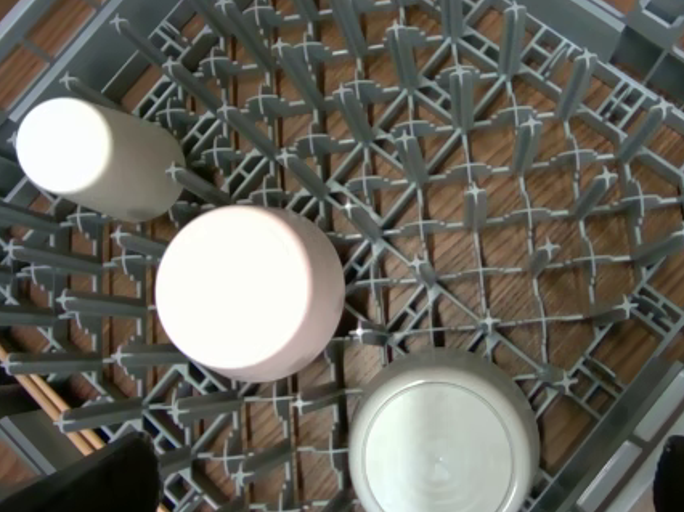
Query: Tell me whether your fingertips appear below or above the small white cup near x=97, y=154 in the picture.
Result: below
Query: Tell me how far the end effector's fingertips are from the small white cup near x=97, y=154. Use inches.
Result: 11.6 inches
